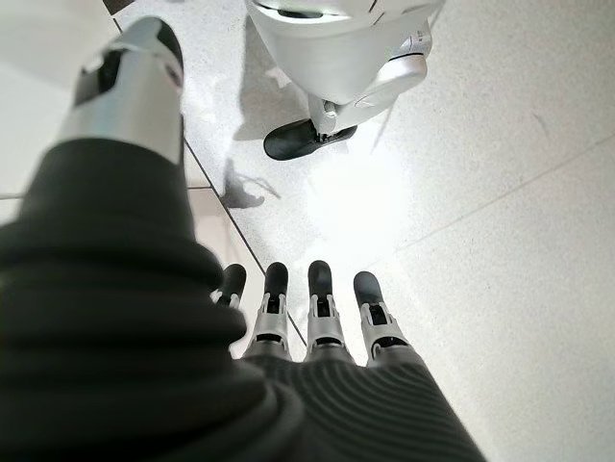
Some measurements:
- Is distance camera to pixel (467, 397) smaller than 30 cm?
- no
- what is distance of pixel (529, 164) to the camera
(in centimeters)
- Looks like 60.9 cm.
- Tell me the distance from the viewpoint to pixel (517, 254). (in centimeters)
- That's 62.6 cm.
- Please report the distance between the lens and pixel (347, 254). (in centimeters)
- About 59.8 cm from the camera.
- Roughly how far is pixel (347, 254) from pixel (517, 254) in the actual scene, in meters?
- roughly 0.348 m
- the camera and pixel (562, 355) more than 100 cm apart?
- no
